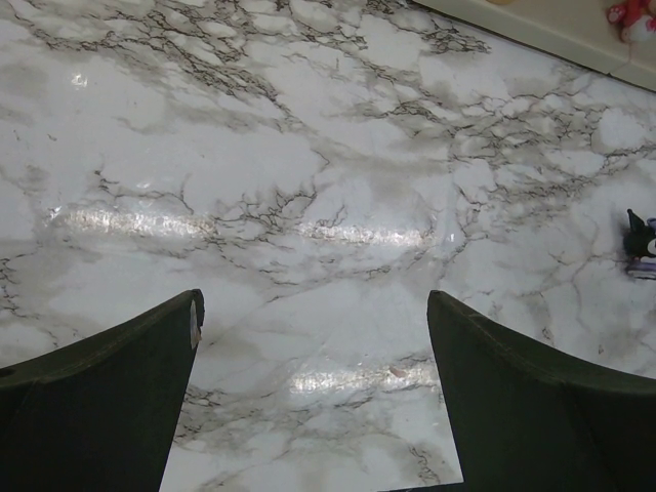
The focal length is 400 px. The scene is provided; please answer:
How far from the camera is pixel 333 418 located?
11.74 inches

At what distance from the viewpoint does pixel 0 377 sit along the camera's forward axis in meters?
0.075

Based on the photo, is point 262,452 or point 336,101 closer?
point 262,452

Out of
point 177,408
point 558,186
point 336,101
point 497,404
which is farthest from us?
point 558,186

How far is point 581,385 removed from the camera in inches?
2.45

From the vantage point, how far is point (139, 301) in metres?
0.262

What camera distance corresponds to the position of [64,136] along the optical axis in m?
0.254

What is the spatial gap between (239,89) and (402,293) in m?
0.198

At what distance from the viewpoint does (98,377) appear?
85 mm

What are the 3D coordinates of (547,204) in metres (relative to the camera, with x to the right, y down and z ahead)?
(0.204, -0.044, 0.375)

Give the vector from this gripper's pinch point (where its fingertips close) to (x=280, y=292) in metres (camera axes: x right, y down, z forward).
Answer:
(-0.030, 0.011, 0.142)

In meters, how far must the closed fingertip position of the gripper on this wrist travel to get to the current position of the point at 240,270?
0.146

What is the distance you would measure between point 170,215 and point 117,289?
5.9cm

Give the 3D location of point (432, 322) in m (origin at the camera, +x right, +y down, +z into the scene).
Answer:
(0.037, 0.026, 0.145)

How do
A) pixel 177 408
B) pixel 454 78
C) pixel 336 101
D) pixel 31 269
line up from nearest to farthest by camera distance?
pixel 177 408 → pixel 31 269 → pixel 336 101 → pixel 454 78

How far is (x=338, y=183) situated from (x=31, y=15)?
226 mm

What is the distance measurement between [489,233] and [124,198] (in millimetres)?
290

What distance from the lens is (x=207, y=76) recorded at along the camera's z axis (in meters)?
0.284

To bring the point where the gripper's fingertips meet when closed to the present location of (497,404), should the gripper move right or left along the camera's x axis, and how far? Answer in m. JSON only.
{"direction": "right", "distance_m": 0.043}

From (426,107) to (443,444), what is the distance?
0.281 metres

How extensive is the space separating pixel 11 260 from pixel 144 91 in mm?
136

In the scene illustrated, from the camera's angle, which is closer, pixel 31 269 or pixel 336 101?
pixel 31 269

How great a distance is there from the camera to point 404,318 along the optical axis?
1.053 ft

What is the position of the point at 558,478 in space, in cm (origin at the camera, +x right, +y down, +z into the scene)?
(3.9, 3.9, 6.8)

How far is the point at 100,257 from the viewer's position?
0.841ft

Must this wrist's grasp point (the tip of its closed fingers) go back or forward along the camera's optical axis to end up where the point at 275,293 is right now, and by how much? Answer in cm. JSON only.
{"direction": "forward", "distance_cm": 14.1}

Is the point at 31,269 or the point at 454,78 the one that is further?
the point at 454,78
